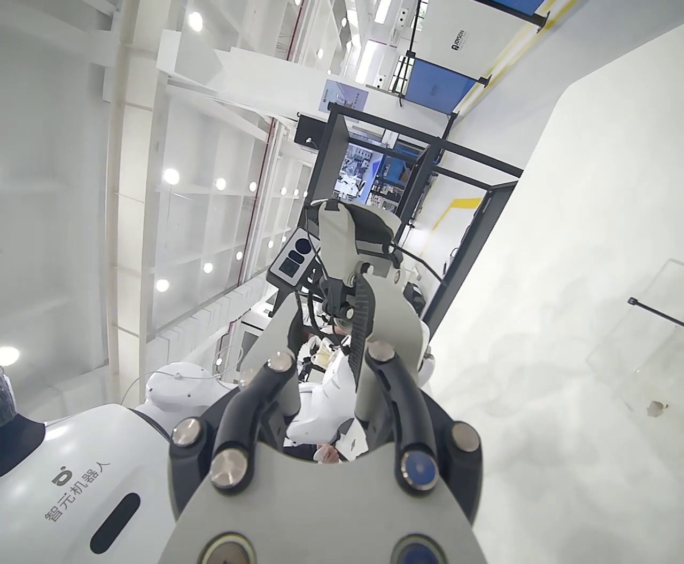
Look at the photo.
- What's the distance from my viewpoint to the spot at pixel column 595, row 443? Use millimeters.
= 194
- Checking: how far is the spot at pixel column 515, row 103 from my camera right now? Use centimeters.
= 223.4
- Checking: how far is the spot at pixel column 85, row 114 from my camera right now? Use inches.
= 84.1
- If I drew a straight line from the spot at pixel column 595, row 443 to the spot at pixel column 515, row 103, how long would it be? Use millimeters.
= 3049
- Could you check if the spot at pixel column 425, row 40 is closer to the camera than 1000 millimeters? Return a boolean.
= False
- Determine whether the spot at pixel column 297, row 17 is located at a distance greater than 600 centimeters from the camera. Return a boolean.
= False
